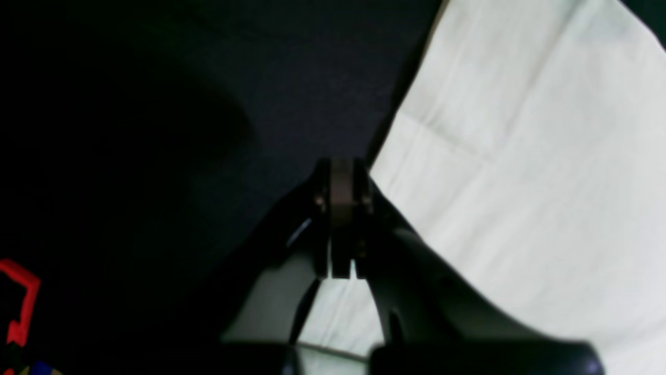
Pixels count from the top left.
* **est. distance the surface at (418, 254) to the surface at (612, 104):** 0.192 meters
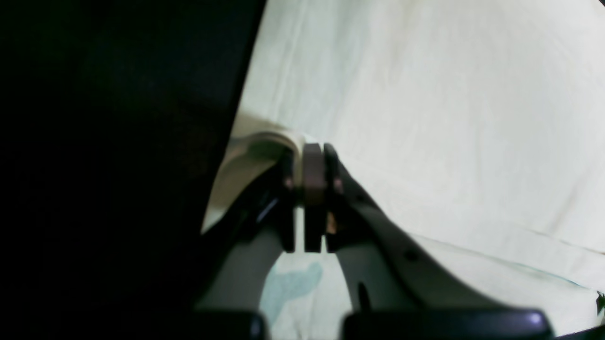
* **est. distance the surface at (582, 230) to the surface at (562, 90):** 0.132 meters
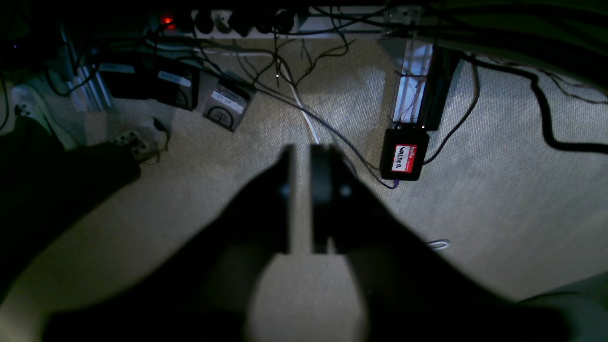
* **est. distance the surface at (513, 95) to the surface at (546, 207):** 0.175 meters
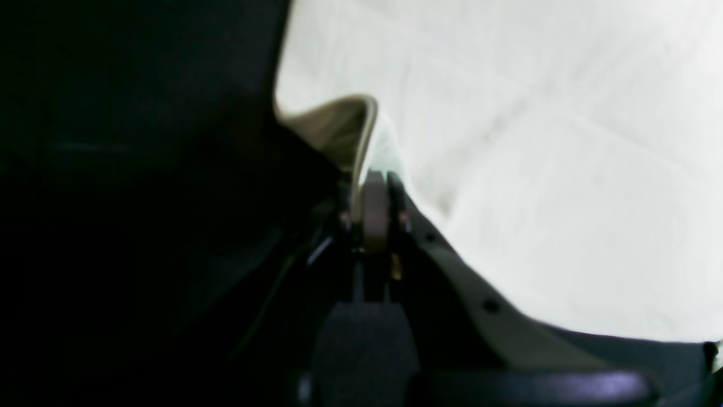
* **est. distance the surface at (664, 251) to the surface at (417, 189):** 0.210 meters
